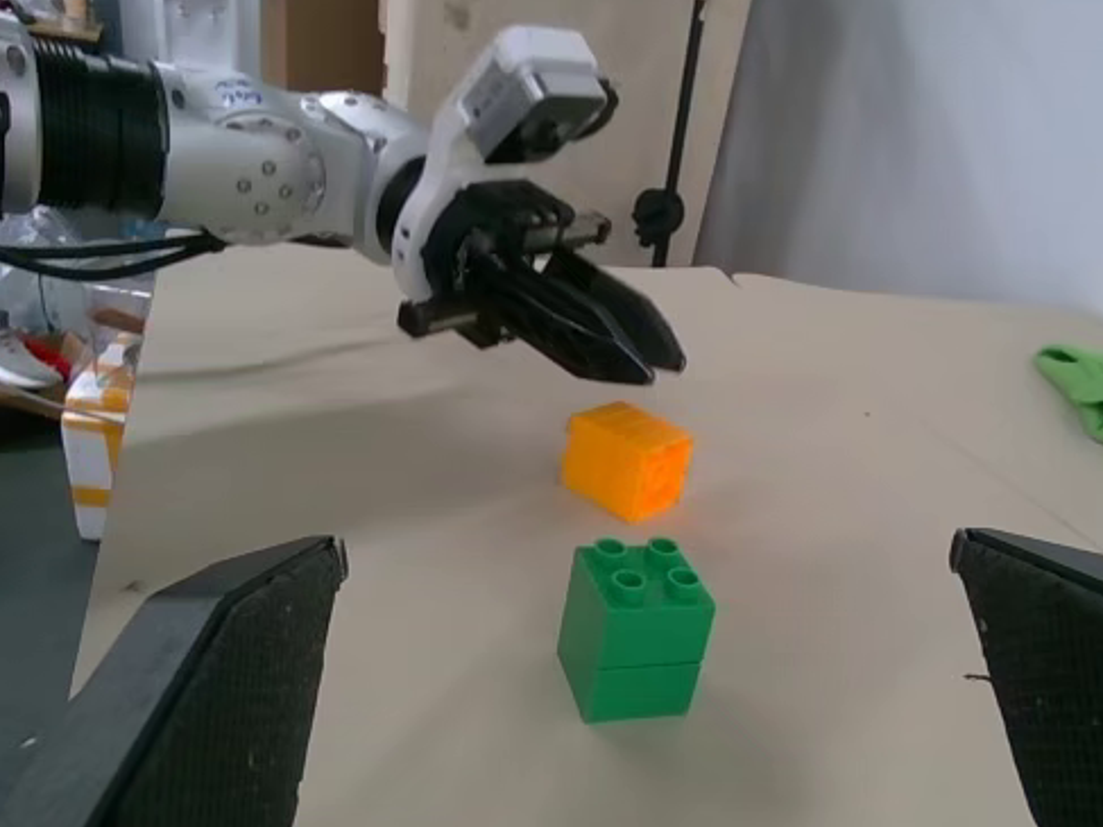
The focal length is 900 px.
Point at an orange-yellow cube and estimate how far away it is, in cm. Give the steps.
Position in the image: (628, 461)
Edge pixels: (569, 433), (682, 489)
Size in the image = sqrt((682 - 569)^2 + (489 - 433)^2) = 126 px
Real size ≈ 5.1 cm
Depth = focal length * real size / size in the image = 900 * 5.1 / 126 = 36.4 cm
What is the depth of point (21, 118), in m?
0.297
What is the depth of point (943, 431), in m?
0.499
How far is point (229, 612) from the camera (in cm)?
7.3
